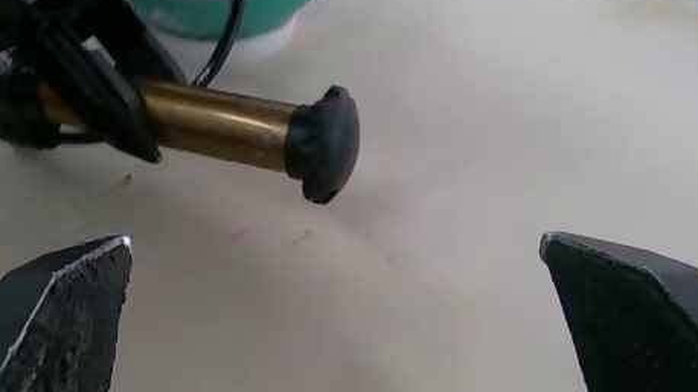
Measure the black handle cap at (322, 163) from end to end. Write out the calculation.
Actual span ≈ 4.4 cm
Edge pixels: (322, 99), (322, 203)
Apparent span = 203 - 99 = 104 px
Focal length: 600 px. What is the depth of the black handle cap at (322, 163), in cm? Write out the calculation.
Depth = focal length · actual span / apparent span = 600 · 4.4 / 104 = 25.4 cm
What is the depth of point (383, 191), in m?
0.299
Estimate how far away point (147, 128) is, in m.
0.252
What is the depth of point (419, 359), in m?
0.232
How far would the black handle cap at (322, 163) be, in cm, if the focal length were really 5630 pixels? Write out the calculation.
Depth = focal length · actual span / apparent span = 5630 · 4.4 / 104 = 238.2 cm
